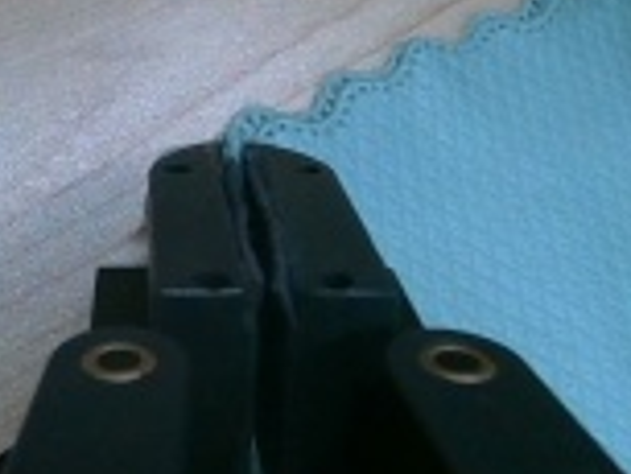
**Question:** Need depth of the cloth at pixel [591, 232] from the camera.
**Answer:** 11.9 cm

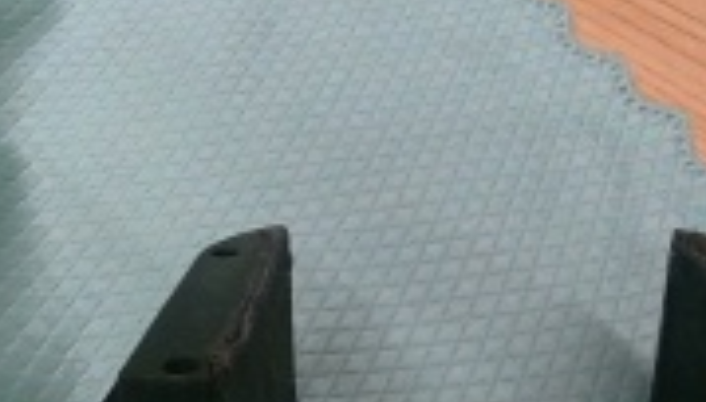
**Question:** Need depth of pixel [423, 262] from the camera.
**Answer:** 10.8 cm

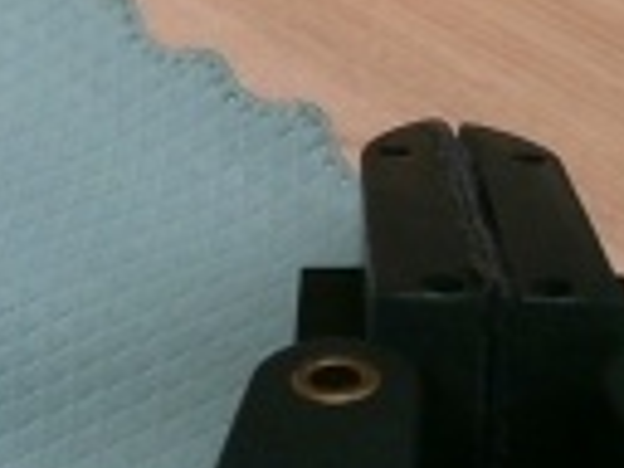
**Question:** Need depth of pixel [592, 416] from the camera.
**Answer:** 7.6 cm

